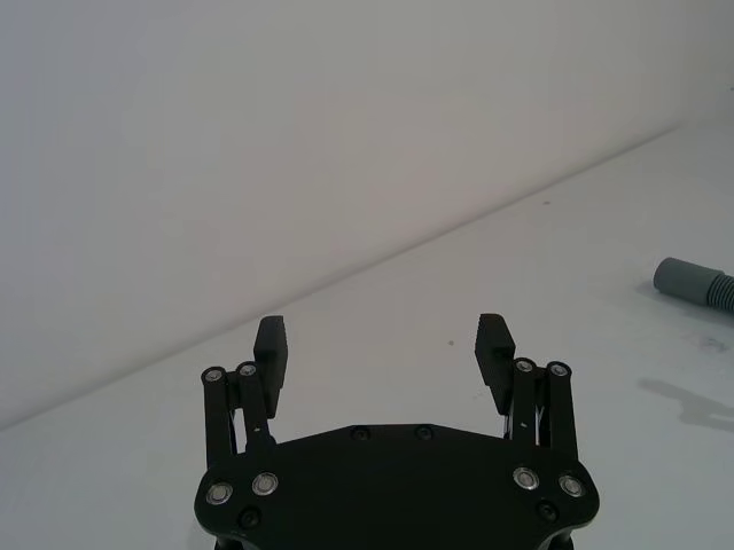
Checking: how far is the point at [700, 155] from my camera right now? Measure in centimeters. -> 60.2 cm
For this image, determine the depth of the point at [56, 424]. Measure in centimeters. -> 42.2 cm
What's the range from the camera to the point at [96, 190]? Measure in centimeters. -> 36.1 cm
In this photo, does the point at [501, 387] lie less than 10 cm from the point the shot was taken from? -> no
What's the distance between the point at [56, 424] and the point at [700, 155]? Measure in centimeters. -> 82.2 cm
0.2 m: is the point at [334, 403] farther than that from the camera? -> yes
